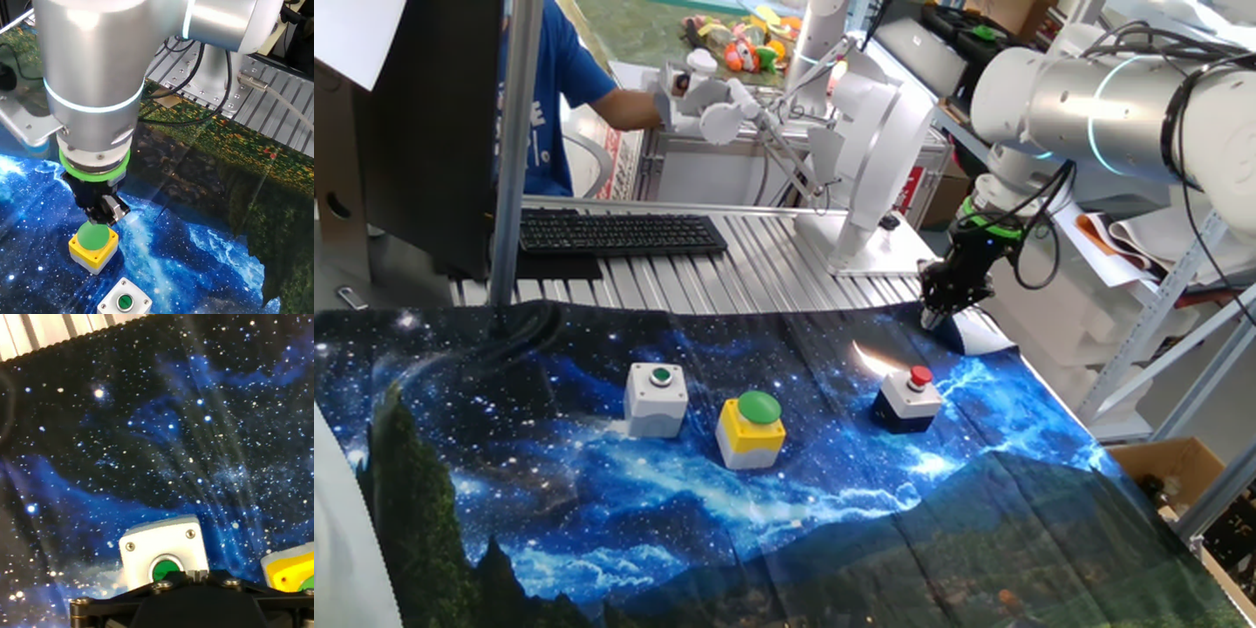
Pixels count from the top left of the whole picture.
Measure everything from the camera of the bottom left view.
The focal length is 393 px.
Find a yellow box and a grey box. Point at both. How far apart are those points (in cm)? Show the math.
Yellow box: at (308, 563), depth ≈ 33.4 cm
Grey box: at (160, 548), depth ≈ 34.1 cm
Offset across the image ≈ 12.6 cm
Depth offset = 34.1 - 33.4 = 0.7 cm
Total distance = √(offset across the image² + depth offset²) = √(12.6² + 0.7²) = 12.6 cm
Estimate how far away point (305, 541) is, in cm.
41.3
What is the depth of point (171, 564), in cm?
33.8
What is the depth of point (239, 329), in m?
0.40
